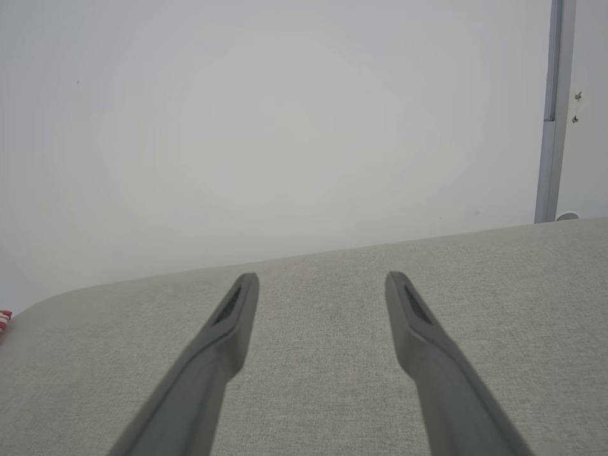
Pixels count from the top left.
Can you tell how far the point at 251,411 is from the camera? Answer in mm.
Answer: 239 mm.
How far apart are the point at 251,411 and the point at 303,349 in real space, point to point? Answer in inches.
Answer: 2.7 in.
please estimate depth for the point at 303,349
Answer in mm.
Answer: 283 mm.
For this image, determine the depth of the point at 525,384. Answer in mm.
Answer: 204 mm.
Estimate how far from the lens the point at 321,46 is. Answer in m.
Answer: 0.507 m.
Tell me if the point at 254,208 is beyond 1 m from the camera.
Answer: No.
